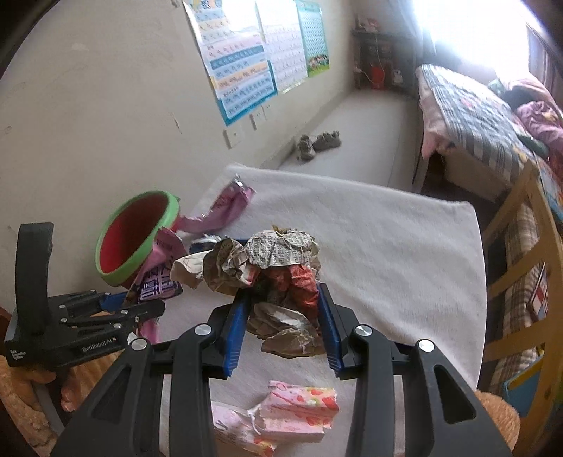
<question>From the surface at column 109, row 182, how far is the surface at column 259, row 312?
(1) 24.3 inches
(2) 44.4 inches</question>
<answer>1</answer>
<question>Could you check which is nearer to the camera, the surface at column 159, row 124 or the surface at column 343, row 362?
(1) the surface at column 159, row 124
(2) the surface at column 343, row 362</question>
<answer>2</answer>
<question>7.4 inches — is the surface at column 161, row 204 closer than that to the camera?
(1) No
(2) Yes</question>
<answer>1</answer>
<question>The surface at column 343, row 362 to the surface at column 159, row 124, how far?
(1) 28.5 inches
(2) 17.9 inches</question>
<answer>1</answer>
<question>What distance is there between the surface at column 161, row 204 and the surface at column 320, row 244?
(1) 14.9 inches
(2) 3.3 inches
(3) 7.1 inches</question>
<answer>1</answer>
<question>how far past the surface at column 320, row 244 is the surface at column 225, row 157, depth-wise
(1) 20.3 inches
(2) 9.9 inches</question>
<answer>1</answer>
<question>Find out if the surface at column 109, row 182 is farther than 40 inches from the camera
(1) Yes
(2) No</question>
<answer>2</answer>
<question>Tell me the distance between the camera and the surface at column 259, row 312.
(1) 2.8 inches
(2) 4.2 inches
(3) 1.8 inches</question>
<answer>2</answer>
